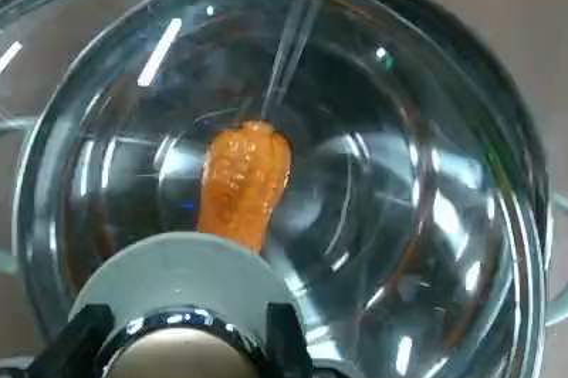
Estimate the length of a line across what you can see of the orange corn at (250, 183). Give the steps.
Physical span ≈ 4.3 cm
Endpoints: (205, 166), (282, 195)
Apparent span = √((282 − 205)² + (195 − 166)²) = 82 px
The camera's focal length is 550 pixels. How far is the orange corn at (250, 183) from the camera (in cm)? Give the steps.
Distance = focal length × physical span / apparent span = 550 × 4.3 / 82 = 28.8 cm
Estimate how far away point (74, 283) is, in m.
0.26
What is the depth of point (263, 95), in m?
0.27
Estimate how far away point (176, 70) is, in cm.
24.7
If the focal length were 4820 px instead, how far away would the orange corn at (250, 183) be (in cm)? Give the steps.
Distance = focal length × physical span / apparent span = 4820 × 4.3 / 82 = 252.8 cm
